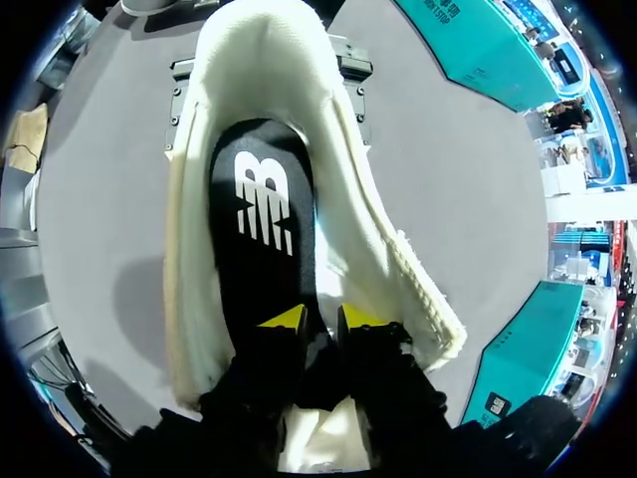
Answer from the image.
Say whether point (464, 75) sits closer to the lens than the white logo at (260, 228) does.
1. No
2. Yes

1

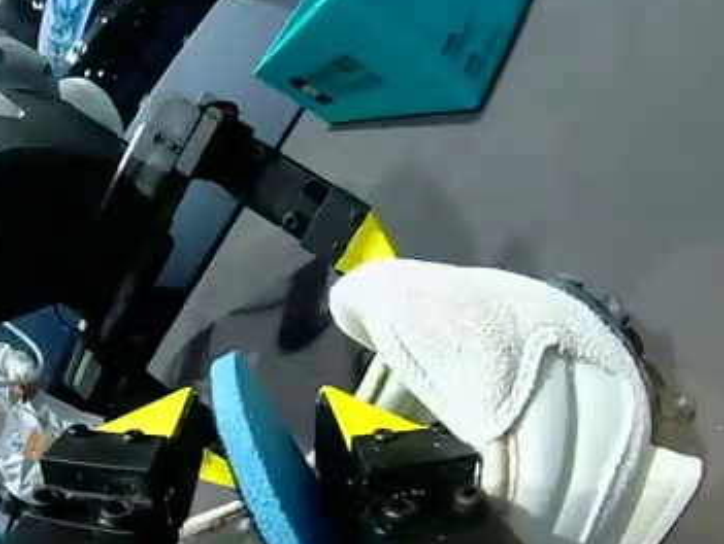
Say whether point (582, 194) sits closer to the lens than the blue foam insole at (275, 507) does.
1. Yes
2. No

2

